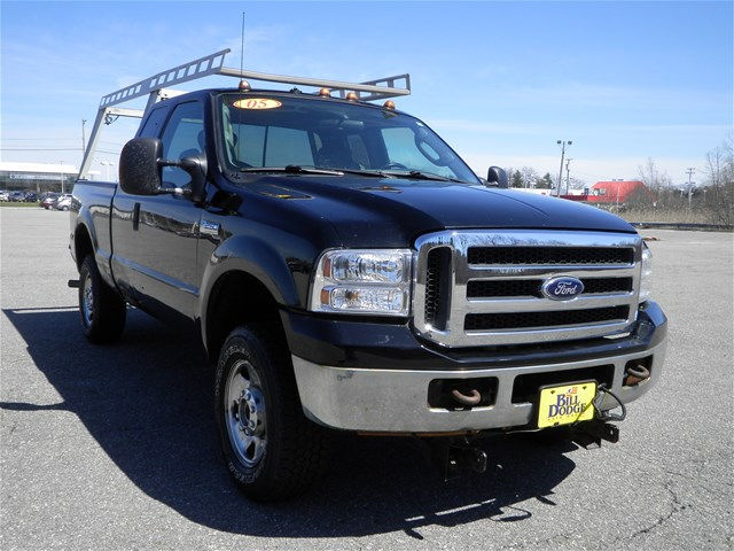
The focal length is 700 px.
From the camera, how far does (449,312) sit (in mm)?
2729

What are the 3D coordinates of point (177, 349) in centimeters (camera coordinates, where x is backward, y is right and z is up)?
(-623, -170, -66)

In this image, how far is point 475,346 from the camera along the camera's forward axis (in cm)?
280

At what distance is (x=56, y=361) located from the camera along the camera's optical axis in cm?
571

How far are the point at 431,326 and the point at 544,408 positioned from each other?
592mm

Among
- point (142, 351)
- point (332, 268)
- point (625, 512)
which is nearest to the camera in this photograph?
point (332, 268)

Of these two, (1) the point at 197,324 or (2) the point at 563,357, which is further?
(1) the point at 197,324

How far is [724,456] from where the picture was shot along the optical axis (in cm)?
402

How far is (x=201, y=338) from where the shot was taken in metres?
3.91

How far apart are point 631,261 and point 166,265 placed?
8.87ft

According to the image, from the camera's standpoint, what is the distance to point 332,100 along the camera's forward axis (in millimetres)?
4629

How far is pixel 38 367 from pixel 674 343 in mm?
5955

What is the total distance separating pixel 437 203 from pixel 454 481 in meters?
1.47

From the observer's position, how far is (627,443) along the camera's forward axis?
4.20 meters

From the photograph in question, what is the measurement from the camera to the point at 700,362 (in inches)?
249

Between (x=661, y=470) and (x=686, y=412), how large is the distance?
120cm

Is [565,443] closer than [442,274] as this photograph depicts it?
No

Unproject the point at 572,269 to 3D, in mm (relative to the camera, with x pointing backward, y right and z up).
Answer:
(-2988, 882, 27)

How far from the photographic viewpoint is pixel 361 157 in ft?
14.0

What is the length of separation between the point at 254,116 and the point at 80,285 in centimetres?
324

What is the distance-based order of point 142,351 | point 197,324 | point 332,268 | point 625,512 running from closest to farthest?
point 332,268
point 625,512
point 197,324
point 142,351

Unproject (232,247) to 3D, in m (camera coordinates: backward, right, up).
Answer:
(-3.35, -0.65, 0.13)

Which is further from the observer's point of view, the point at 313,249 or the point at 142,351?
the point at 142,351
